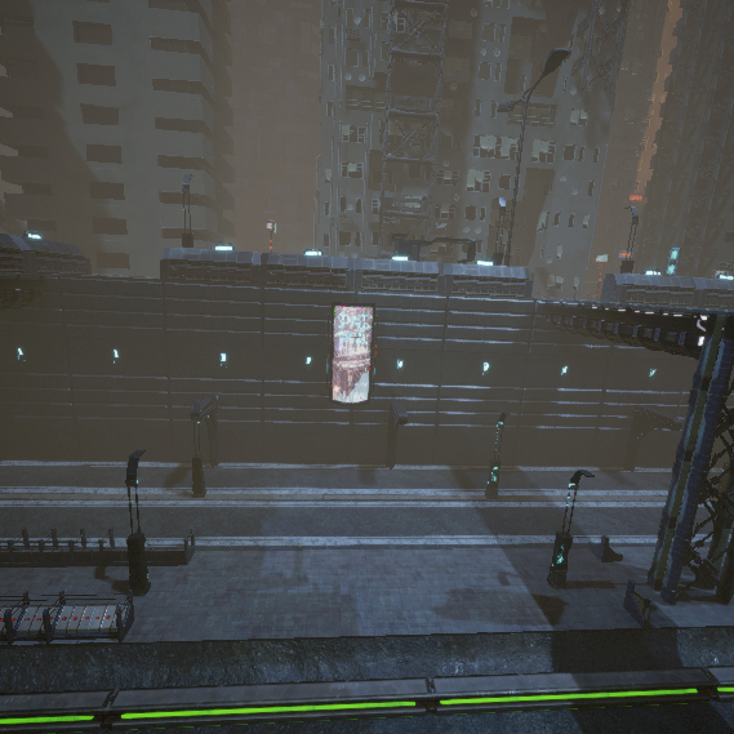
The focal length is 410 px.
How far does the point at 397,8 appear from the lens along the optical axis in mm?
34274

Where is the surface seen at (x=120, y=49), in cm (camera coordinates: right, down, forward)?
(-2048, -2629, 3520)

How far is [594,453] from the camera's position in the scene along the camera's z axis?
30.6m

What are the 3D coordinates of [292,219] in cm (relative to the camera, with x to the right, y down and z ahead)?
(-1233, -2409, 6888)

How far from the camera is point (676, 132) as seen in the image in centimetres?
4781

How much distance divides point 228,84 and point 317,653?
2074 inches

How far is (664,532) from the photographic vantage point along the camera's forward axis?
17.3m

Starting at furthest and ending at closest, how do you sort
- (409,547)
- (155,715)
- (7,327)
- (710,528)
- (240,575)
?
1. (7,327)
2. (710,528)
3. (409,547)
4. (240,575)
5. (155,715)

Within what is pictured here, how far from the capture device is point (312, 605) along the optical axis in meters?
16.0

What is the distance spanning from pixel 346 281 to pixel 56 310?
17.8 m

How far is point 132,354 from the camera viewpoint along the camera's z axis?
86.8 feet

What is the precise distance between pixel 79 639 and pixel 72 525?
812 cm

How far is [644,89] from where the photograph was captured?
6159 centimetres

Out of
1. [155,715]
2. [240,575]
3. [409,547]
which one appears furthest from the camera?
[409,547]

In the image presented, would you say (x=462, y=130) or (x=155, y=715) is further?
(x=462, y=130)

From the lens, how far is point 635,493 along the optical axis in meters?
26.8

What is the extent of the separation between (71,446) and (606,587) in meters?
31.9

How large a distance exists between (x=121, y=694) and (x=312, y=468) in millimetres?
16290

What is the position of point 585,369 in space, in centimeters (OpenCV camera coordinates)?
(1545, 24, 2923)

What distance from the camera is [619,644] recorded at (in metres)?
15.4

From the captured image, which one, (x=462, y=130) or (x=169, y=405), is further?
(x=462, y=130)

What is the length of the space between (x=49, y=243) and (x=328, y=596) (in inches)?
1035

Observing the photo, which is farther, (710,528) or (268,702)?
(710,528)
